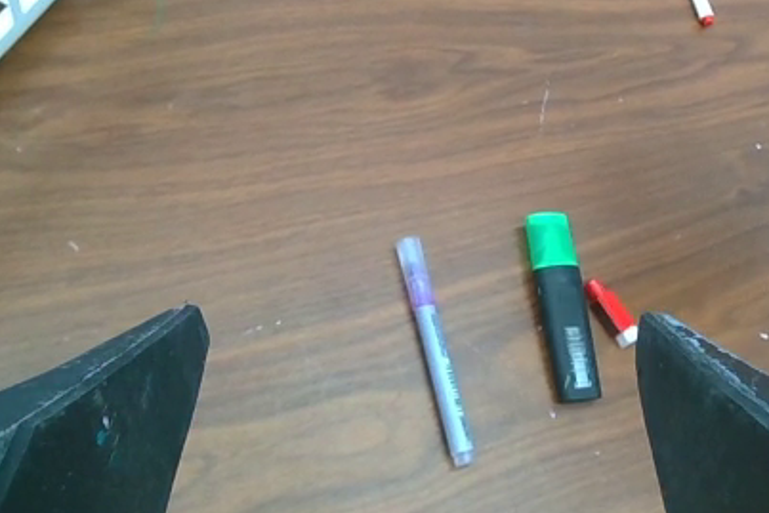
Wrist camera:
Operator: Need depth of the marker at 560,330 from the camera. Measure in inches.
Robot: 16 inches.
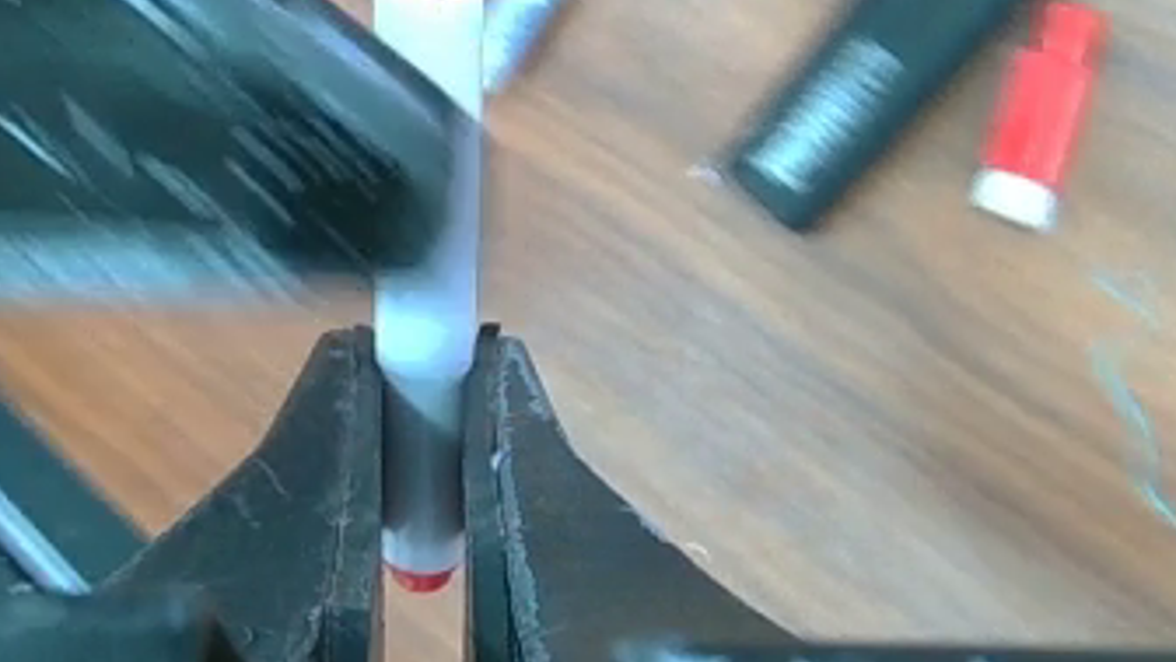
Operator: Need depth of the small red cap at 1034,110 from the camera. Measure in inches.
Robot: 10 inches.
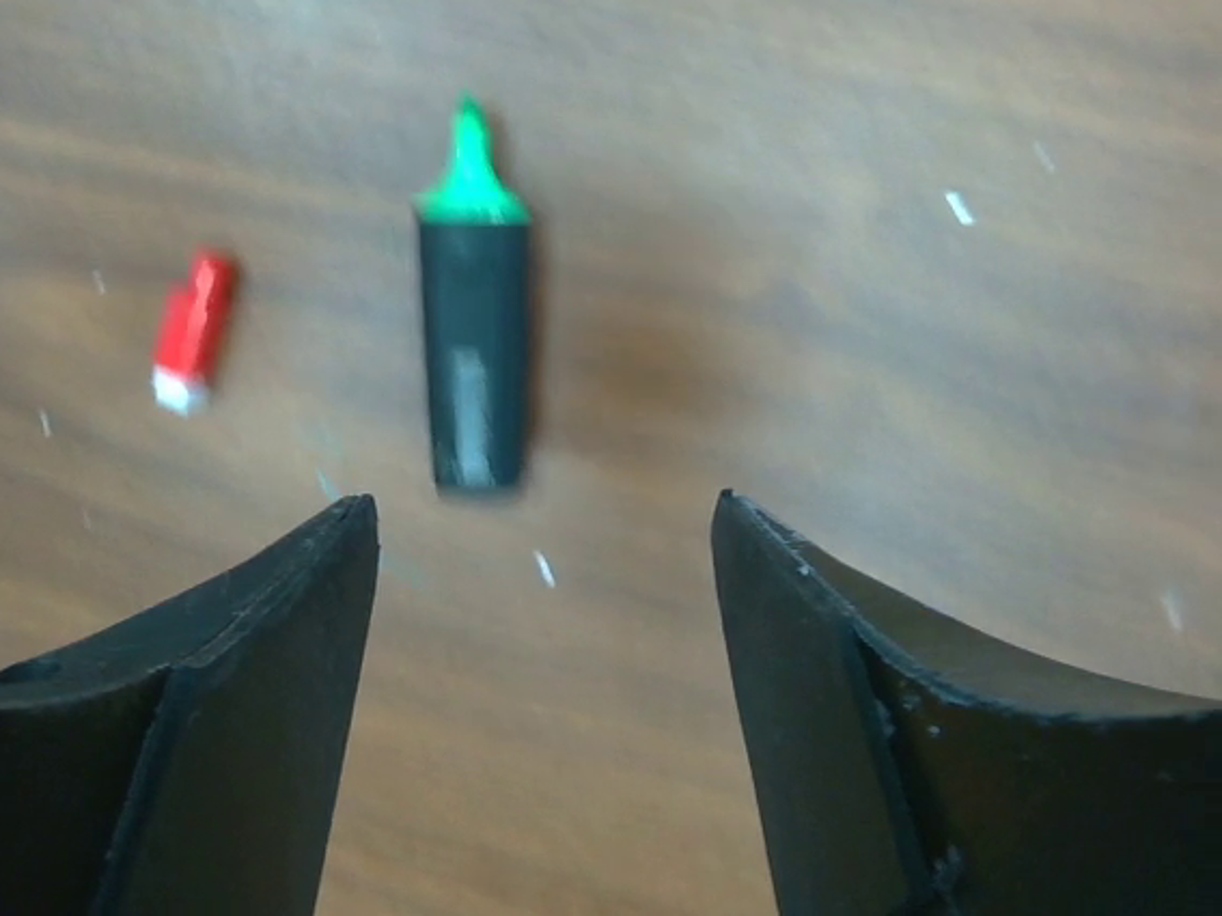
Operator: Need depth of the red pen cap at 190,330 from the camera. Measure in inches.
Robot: 9 inches.
